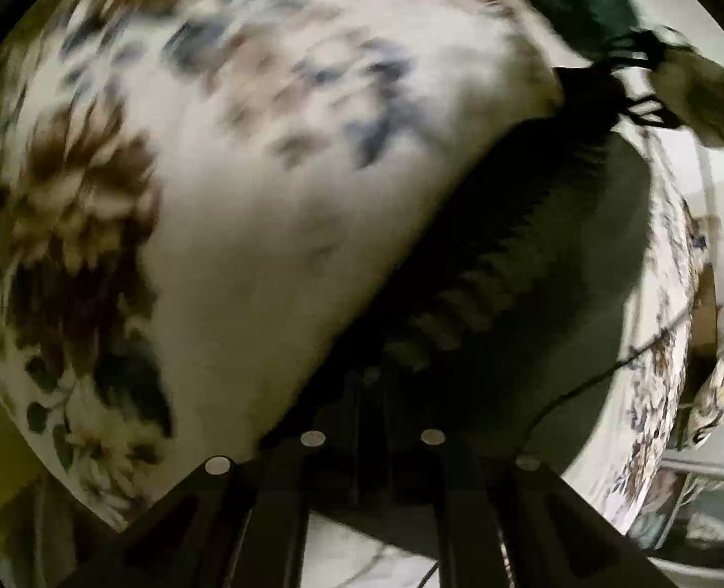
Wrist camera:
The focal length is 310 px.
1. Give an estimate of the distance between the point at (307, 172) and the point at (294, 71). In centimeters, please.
Around 6.5 cm.
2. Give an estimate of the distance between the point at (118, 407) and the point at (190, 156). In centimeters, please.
Around 13.7 cm.
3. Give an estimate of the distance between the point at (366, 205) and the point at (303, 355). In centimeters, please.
Around 7.9 cm.
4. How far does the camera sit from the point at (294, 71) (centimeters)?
Roughly 13.1 cm.
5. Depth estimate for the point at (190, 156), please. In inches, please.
Close to 4.8 in.
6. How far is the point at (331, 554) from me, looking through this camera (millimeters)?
Roughly 144 mm.
